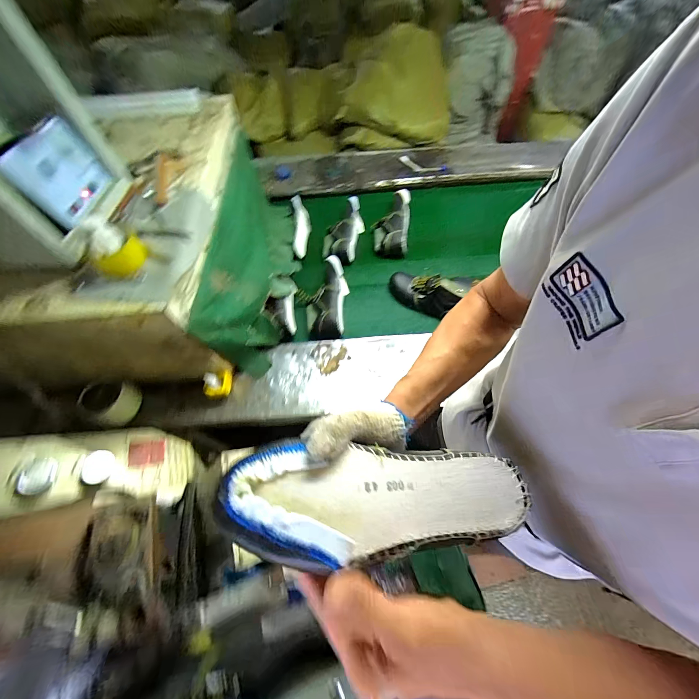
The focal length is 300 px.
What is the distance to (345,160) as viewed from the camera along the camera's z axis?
4.420 feet

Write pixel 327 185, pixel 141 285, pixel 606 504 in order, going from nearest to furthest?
pixel 606 504 → pixel 141 285 → pixel 327 185

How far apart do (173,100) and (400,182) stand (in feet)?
2.715

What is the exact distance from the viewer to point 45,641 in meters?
0.256

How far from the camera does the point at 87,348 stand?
678 mm

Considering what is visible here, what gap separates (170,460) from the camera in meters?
0.809

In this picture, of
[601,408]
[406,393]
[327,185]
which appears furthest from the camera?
[327,185]

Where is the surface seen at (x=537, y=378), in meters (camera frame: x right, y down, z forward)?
(0.177, 0.027, 0.282)

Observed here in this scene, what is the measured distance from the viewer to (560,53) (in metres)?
1.855

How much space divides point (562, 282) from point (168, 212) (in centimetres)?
80.9

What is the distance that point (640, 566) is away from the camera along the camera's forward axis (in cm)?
23.6

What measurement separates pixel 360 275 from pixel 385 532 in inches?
38.74

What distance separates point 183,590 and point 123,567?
0.421 metres

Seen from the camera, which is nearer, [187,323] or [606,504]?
[606,504]

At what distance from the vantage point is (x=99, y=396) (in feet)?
2.813

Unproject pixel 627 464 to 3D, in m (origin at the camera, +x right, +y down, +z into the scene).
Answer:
(0.198, 0.082, 0.214)

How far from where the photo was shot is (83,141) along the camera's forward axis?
678mm

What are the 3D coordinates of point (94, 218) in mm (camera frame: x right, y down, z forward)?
(-504, -258, 591)

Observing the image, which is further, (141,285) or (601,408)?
(141,285)

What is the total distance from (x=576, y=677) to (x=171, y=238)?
0.877 m

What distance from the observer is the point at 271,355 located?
0.913 metres

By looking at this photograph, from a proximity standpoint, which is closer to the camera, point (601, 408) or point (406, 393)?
point (601, 408)

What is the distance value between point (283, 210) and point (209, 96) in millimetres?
385
